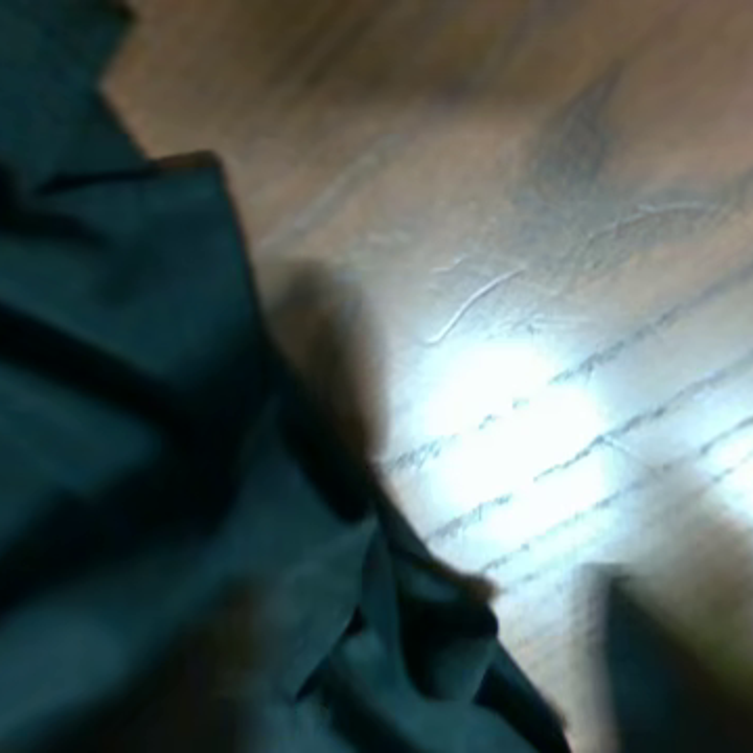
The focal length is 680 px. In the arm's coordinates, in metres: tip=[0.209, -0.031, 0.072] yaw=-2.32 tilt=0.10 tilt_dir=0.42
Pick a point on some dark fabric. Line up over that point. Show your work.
Dark fabric: pixel (63, 484)
Spot straight below the gripper: (455, 381)
Gap right in the image ≈ -0.109 m
Gap up in the image ≈ -0.032 m
Image right, in the arm's axes = (cos(yaw), sin(yaw)) = (cos(-2.32), sin(-2.32)) = (-0.681, -0.732)
Image up, in the arm's axes = (-sin(yaw), cos(yaw)) = (0.732, -0.681)
Move = gap right * image right + gap up * image up = -0.109 * (-0.681, -0.732) + (-0.032) * (0.732, -0.681) = (0.051, 0.102) m
New position = tip + move = (0.209, -0.031) + (0.051, 0.102) = (0.260, 0.071) m
Length of the move = sqrt(0.051^2 + 0.102^2) = 0.114 m
Lined up already (within 0.02 m)? 0.114 >= 0.02, so no
